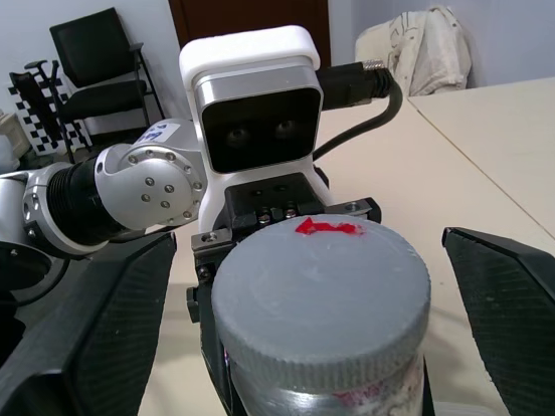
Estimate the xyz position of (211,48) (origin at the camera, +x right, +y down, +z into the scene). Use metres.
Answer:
(-0.021, -0.052, 0.129)

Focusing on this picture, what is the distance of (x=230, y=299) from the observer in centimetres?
8.4

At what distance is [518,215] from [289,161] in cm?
31.9

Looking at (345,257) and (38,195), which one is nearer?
(345,257)

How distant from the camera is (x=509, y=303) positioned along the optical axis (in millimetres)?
74

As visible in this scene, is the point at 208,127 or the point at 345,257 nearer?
the point at 345,257

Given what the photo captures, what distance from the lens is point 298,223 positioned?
0.100m

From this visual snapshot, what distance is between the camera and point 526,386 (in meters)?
0.070

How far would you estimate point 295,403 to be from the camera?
78 millimetres

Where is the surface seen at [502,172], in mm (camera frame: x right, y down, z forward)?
(258, -41, 450)

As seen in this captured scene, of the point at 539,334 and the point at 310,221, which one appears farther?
the point at 310,221

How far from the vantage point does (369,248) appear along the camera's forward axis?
0.295 ft

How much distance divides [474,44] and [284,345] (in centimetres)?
125.6

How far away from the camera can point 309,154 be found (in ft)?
0.534

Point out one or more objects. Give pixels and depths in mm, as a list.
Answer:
- lid (320, 294): 80 mm

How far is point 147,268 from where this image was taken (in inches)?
3.14

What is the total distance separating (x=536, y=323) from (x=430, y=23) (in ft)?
4.178
